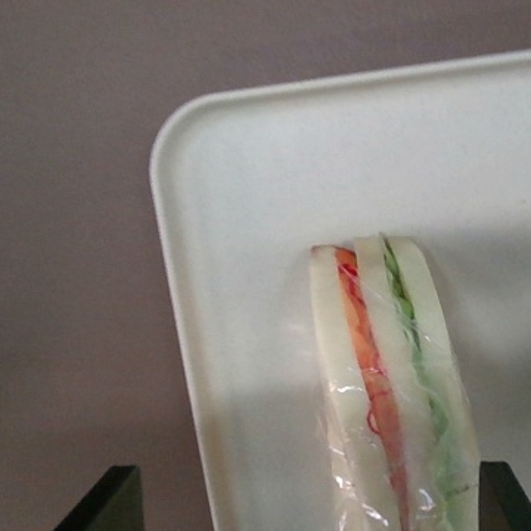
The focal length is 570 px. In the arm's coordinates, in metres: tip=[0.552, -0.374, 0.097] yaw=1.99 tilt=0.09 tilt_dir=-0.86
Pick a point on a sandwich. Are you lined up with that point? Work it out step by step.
Sandwich: pixel (396, 416)
Where the gripper would land: (323, 393)
Offset right in the picture ≈ 0.025 m
Offset up in the picture ≈ -0.005 m
Picture right, in the arm's axes = (cos(yaw), sin(yaw)) = (cos(1.99), sin(1.99)) = (-0.407, 0.913)
Picture up, in the arm's axes = (-sin(yaw), cos(yaw)) = (-0.913, -0.407)
Move = offset right × picture right + offset up × picture up = 0.025 × (-0.407, 0.913) + (-0.005) × (-0.913, -0.407) = (-0.006, 0.025) m
New position = tip + move = (0.552, -0.374) + (-0.006, 0.025) = (0.546, -0.349) m
Distance to move = √((-0.006)² + 0.025²) = 0.026 m
Lined up (within 0.02 m)? 0.026 ≥ 0.02, so no
